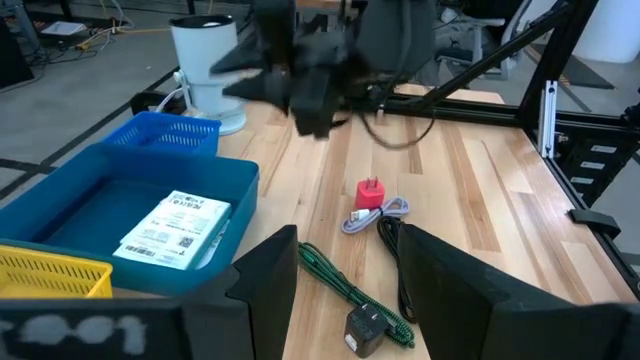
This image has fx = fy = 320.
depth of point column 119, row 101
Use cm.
247.3 cm.
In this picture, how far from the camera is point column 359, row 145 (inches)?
24.2 in.
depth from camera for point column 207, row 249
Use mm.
378 mm.
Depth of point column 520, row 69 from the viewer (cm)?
322.1 cm.
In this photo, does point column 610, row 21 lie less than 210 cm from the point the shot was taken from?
No.
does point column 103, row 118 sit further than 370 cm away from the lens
No.
